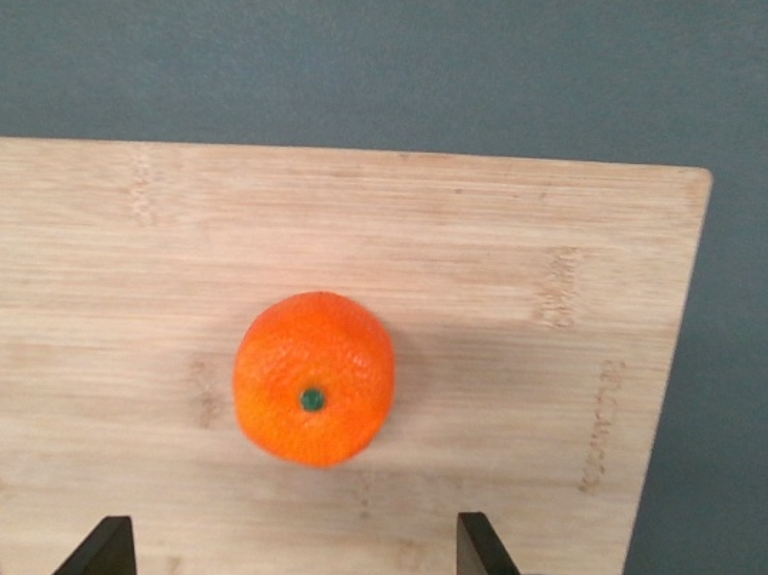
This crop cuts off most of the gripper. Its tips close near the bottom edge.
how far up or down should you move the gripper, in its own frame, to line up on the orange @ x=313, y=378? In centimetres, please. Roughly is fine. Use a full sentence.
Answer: In the gripper's own frame, the vertical correction needed to align with the orange @ x=313, y=378 is 5 cm up.
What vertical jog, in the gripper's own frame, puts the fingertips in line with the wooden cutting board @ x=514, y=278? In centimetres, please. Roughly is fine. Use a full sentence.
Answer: The up/down offset of the wooden cutting board @ x=514, y=278 from the tool axis, in the gripper frame, is 8 cm up.
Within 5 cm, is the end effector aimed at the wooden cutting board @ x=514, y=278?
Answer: no
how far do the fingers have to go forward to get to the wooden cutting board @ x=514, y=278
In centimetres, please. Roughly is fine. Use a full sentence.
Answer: The remaining forward travel before the fingers are even with the wooden cutting board @ x=514, y=278 is 8 cm.
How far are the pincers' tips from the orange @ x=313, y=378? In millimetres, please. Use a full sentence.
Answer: The orange @ x=313, y=378 lies roughly 60 mm from the fingertips.
